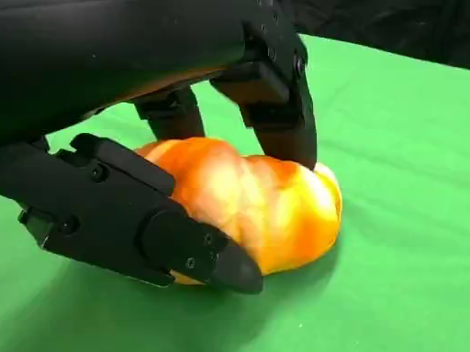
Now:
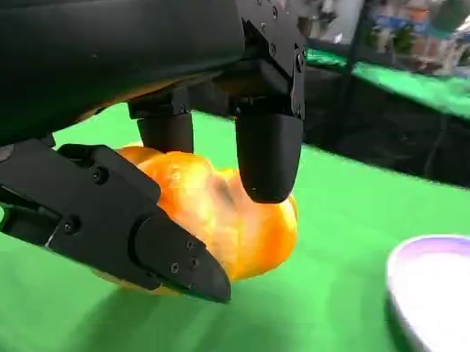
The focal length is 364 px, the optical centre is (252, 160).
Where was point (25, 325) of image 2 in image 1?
hidden
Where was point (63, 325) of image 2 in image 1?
hidden
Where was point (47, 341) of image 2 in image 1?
hidden
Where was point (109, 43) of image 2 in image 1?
on the gripper
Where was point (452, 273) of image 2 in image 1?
out of view
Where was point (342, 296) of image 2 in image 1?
out of view
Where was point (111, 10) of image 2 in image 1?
on the gripper
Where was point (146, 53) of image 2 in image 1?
on the gripper
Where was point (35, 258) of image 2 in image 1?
hidden
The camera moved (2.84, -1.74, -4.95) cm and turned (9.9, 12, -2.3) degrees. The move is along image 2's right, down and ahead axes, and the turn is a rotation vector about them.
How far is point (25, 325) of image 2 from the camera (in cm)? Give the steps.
In image 1: hidden, so can't triangulate
Depth by eye: about 18.3 cm
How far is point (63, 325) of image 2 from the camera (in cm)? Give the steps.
In image 1: hidden, so can't triangulate
Depth by eye: about 18.7 cm
